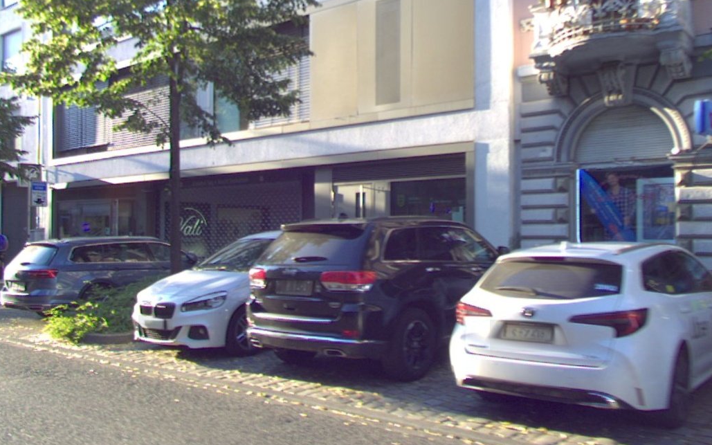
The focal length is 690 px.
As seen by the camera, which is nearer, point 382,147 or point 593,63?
point 593,63

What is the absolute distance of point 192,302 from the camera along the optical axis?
27.8 feet

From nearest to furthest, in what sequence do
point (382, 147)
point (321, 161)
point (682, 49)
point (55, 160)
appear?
point (682, 49) < point (382, 147) < point (321, 161) < point (55, 160)

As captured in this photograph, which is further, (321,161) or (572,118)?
(321,161)

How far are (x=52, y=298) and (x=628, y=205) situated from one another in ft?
33.0

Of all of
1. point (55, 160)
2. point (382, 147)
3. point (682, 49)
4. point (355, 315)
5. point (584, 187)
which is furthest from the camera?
point (55, 160)

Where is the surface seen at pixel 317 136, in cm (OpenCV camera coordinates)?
(-90, -195, 1612)

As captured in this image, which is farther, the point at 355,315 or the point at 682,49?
the point at 682,49

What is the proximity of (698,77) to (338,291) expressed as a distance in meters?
7.66

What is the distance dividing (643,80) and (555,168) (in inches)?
79.8

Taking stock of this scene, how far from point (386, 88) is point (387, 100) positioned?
0.77 feet

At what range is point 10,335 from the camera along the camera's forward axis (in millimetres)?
10999

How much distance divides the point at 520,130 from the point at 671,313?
26.4ft

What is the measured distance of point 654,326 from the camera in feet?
16.9

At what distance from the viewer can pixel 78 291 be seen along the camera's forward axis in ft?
37.9

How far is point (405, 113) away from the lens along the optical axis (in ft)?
47.4

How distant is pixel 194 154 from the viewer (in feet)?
62.8

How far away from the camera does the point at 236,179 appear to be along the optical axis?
19132 mm

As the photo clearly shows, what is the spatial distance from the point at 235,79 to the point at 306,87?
4771 millimetres

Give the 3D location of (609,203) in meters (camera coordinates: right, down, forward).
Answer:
(4.56, -0.33, 12.53)

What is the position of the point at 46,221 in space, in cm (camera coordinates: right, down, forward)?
(-1108, -4, 2441)

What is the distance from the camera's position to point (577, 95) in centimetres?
1233

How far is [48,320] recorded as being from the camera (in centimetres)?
1063
